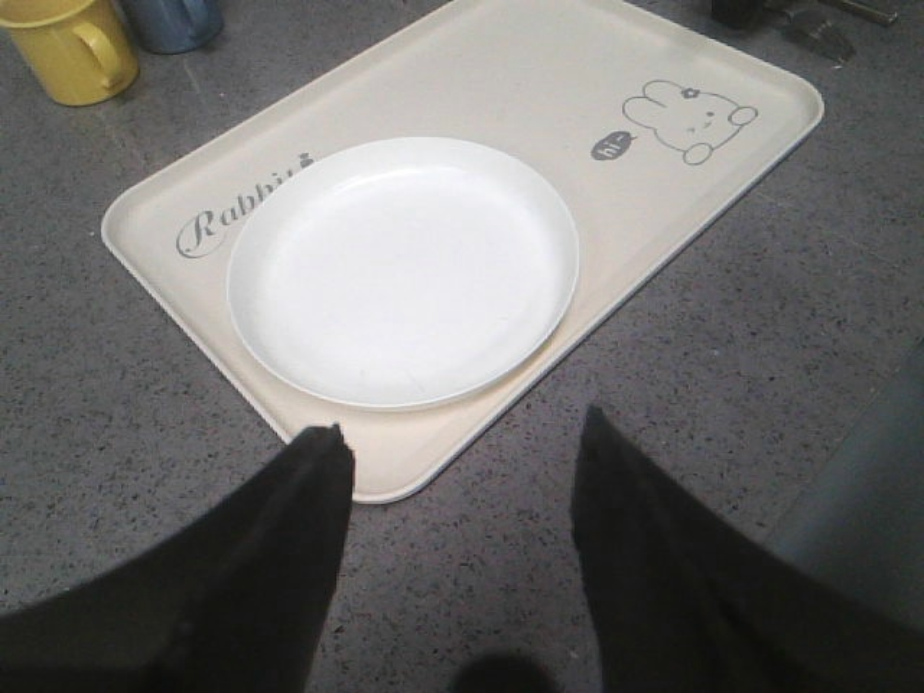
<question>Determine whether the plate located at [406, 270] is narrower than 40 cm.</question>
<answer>Yes.</answer>
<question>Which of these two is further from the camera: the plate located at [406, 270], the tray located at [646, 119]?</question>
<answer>The tray.</answer>
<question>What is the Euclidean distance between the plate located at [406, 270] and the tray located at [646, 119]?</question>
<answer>19.0 cm.</answer>
